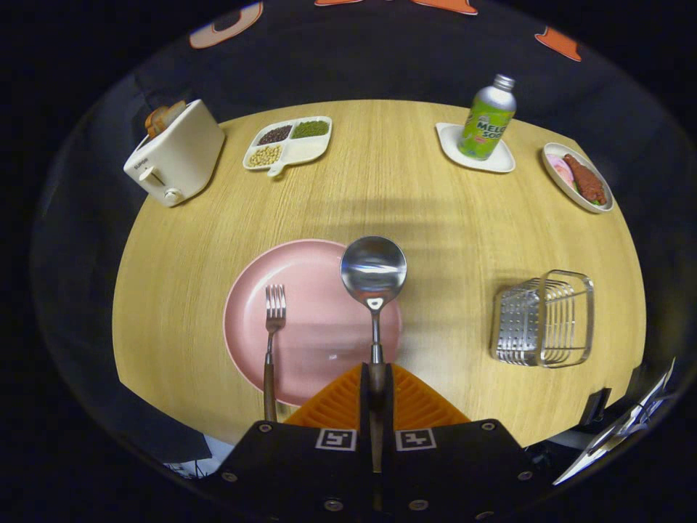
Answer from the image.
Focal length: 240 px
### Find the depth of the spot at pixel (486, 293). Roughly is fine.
25 cm.

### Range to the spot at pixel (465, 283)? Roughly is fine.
26 cm.

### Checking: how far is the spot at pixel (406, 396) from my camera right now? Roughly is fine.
10 cm.

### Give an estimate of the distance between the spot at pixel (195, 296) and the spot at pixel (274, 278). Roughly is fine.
14 cm.

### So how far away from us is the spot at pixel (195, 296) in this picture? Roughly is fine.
29 cm.

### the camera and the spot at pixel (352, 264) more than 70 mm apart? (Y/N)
Y.

